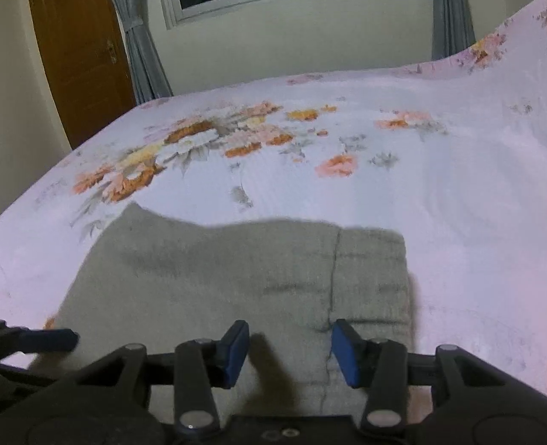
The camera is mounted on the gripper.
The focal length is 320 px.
What's the distance to the point at x=316, y=372 from the camera position (inches)?
=> 5.3 inches
Distance from camera: which is greater, the point at x=446, y=156 or the point at x=199, y=104?
=> the point at x=199, y=104
In terms of distance to the camera, which is greater: the point at x=408, y=195 or the point at x=52, y=253?
=> the point at x=52, y=253
i need the depth for the point at x=85, y=188
I need it in inches.
=> 22.8 inches
Estimate depth: the point at x=130, y=358. I need it in inches.
=> 3.1 inches
Please determine how far apart the point at x=408, y=195 and the point at x=130, y=358 are. I need it in inches.
=> 12.8 inches
If I drew a straight line from the point at x=446, y=156 to the point at x=199, y=104, how long would it be (inches)?
=> 32.1 inches
